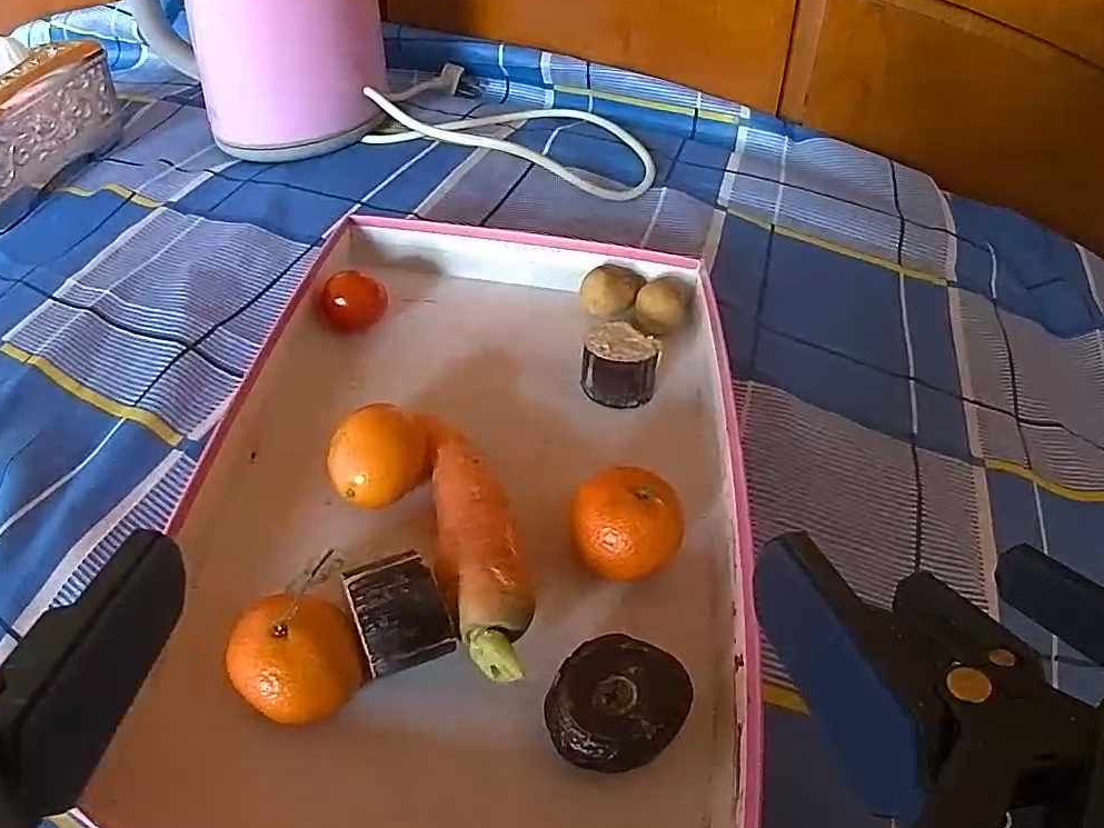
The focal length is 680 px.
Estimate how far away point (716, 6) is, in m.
0.481
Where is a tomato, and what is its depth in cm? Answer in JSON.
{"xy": [351, 298], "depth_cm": 31.1}
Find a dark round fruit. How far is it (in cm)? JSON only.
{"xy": [617, 699], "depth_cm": 17.1}
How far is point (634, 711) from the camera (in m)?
0.168
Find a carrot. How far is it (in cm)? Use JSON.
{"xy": [481, 569], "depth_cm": 19.4}
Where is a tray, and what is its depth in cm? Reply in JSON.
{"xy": [426, 810], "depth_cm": 16.3}
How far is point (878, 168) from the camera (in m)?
0.455
